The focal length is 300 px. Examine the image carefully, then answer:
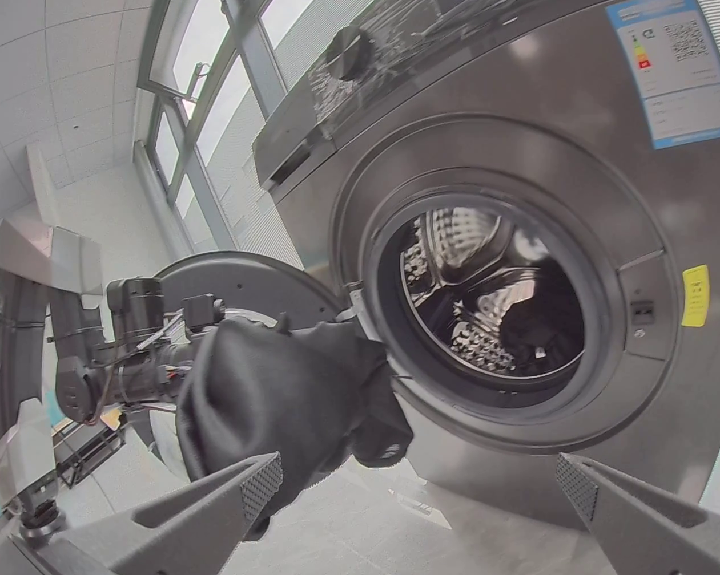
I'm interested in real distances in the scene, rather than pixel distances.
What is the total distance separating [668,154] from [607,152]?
0.046 meters

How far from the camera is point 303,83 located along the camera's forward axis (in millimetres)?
343

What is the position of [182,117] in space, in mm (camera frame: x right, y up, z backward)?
(-1607, 1498, -2295)

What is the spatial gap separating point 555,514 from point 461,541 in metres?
0.200

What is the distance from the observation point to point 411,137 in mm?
277

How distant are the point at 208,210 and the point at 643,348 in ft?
9.375

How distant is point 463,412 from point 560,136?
1.298ft

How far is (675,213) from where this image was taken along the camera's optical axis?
5.41 inches

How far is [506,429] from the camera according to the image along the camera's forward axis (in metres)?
0.367

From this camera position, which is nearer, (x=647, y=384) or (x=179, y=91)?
(x=647, y=384)

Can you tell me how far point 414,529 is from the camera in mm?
523

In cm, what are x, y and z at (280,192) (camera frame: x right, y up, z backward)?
(-13.2, 15.5, -47.8)

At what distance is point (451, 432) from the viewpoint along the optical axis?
17.67 inches

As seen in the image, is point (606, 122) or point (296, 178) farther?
point (296, 178)

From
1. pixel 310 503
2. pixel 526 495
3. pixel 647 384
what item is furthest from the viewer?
pixel 310 503

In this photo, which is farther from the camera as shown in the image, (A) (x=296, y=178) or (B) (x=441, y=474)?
(B) (x=441, y=474)

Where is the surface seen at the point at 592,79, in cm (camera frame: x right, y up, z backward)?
(15.5, 15.3, -14.4)

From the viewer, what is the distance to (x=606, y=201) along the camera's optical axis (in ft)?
0.584

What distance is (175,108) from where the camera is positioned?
227.3cm

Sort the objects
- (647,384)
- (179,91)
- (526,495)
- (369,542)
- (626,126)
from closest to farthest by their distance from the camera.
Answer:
(626,126) < (647,384) < (526,495) < (369,542) < (179,91)

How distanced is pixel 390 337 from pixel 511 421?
0.713ft

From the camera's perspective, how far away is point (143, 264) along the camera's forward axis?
3.150 metres

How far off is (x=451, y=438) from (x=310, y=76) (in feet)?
1.926
